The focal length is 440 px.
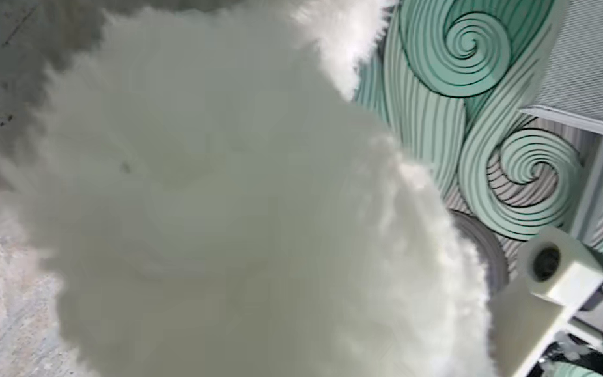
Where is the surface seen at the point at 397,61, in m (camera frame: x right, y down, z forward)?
(0.166, -0.213, 0.795)

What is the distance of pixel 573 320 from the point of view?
26.9 centimetres

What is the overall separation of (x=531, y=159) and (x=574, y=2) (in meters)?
0.229

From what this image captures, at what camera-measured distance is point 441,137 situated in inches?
31.11

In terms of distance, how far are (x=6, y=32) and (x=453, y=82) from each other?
75.1 cm

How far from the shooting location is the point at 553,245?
0.273 m

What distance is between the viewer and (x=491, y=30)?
76.7 centimetres

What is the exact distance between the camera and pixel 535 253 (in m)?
0.281

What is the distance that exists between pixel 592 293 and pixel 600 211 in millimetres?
562

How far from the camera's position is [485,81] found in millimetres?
773

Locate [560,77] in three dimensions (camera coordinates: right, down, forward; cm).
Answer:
(37.1, -15.5, 68.8)

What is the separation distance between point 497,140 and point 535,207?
0.369 feet

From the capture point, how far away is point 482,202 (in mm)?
785

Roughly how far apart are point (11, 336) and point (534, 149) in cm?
77.4

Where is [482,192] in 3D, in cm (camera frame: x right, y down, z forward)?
(29.2, 0.2, 78.4)

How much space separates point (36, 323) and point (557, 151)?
0.777m

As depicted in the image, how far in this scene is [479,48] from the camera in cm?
77.2

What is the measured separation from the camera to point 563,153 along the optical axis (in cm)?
75.9
